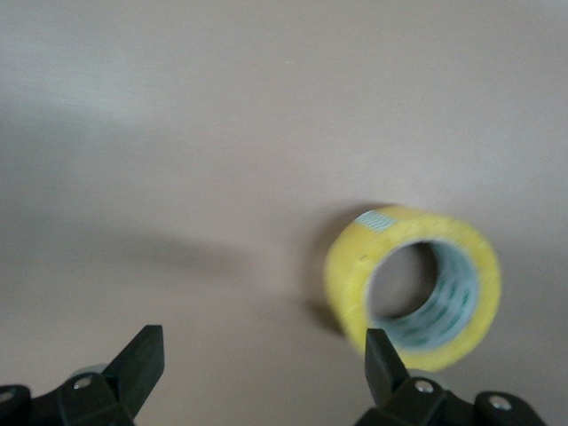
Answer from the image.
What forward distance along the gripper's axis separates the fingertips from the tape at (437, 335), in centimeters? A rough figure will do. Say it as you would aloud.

Six centimetres.

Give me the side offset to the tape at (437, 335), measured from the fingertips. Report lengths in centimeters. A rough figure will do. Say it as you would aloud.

Eleven centimetres right.

